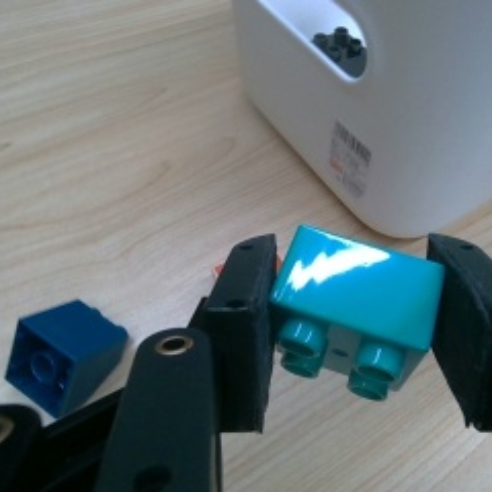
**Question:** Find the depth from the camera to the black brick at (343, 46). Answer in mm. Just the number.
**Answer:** 292

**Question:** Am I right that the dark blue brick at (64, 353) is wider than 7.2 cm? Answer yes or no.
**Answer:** No

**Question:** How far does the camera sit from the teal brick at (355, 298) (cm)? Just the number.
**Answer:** 7.5

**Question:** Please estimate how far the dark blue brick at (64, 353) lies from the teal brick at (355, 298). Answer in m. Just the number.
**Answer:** 0.143

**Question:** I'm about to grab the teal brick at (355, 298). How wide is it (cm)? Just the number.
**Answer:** 2.7

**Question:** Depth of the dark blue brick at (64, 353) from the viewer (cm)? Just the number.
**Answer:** 17.0

